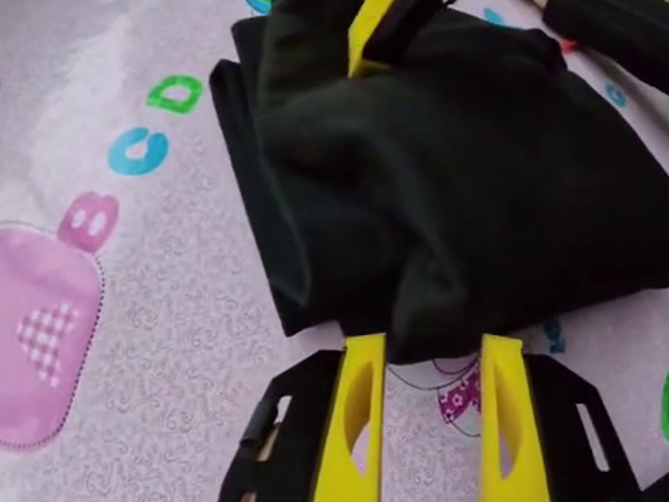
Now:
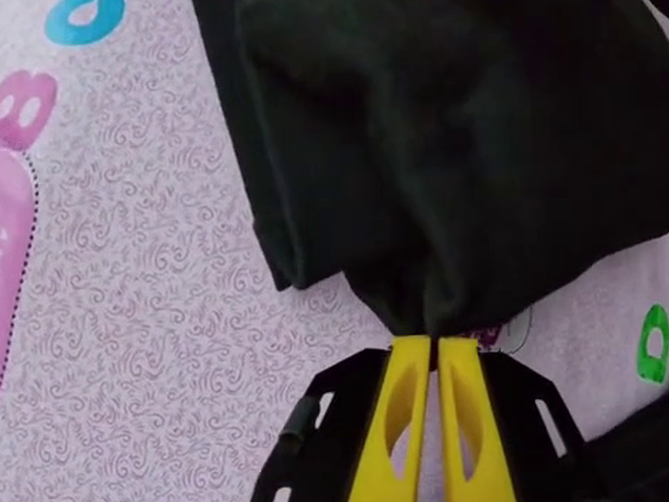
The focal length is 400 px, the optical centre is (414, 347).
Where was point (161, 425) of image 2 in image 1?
[188, 471]
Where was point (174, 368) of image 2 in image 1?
[202, 425]
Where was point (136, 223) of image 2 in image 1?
[178, 311]
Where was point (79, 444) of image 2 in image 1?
[119, 480]
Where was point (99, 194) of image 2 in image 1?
[150, 288]
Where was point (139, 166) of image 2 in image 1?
[181, 268]
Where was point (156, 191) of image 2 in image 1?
[194, 288]
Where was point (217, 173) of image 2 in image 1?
[241, 274]
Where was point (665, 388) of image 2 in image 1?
out of view
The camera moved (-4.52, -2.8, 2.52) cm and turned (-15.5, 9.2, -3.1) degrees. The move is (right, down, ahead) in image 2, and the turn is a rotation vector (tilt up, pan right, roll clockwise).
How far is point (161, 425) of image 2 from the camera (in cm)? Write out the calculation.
Match in image 1: (188, 471)
Lens distortion: too large to triangulate
Depth by eye ≈ 17.0 cm
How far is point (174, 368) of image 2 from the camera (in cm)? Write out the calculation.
Match in image 1: (202, 425)
Lens distortion: too large to triangulate
Depth by eye ≈ 17.3 cm
